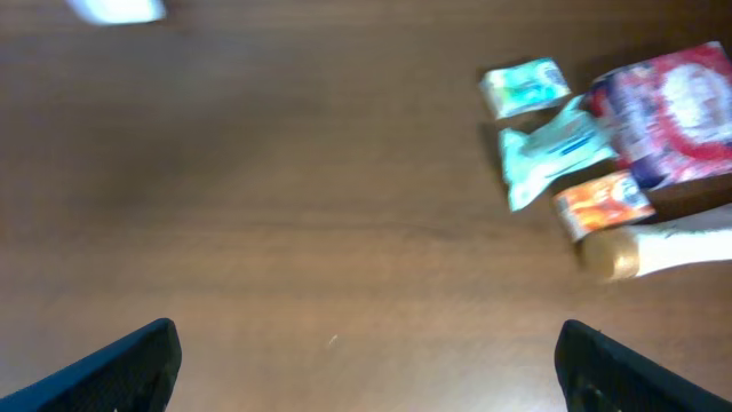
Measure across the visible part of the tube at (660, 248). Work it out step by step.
Real span ≈ 4.1 cm
Edges: (655, 224), (664, 268)
Apparent span = √((664 - 655)² + (268 - 224)²) = 45 px
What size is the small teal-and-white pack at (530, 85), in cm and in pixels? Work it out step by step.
Real span ≈ 8.5 cm
Edges: (485, 97), (563, 78)
Apparent span = √((563 - 485)² + (97 - 78)²) = 80 px
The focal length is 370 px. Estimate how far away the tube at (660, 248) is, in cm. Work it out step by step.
Depth = focal length · real span / apparent span = 370 · 4.1 / 45 = 33.7 cm
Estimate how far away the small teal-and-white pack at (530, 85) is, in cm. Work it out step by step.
Depth = focal length · real span / apparent span = 370 · 8.5 / 80 = 39.3 cm
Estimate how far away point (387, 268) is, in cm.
38.2
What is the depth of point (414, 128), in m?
0.427
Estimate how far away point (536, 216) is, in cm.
39.5
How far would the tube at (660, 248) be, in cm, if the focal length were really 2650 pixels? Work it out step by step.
Depth = focal length · real span / apparent span = 2650 · 4.1 / 45 = 241.4 cm
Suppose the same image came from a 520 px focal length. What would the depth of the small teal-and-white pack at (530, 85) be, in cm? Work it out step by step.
Depth = focal length · real span / apparent span = 520 · 8.5 / 80 = 55.2 cm
